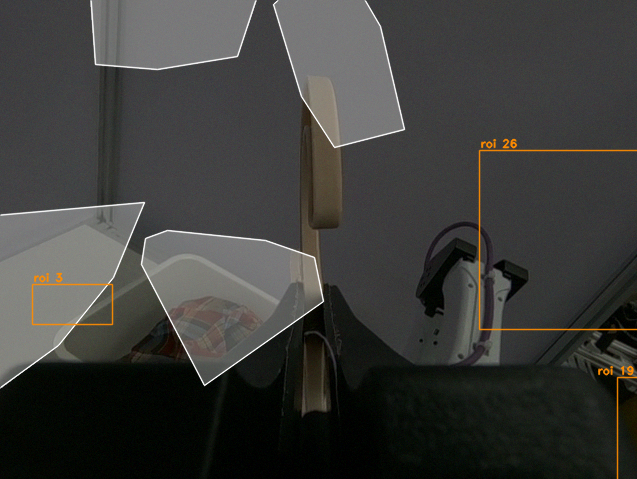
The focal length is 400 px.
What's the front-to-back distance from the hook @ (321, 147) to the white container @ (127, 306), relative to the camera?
50.2 cm
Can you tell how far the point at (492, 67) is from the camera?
57.5 cm
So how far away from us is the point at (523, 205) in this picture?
64.1 cm
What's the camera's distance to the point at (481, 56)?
57.5 cm
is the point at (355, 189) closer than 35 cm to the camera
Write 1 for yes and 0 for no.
0
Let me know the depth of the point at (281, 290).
90.3 cm
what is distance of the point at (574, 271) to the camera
65.5 cm
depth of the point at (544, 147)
59.5 cm
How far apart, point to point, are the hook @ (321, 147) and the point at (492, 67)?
58.3 cm
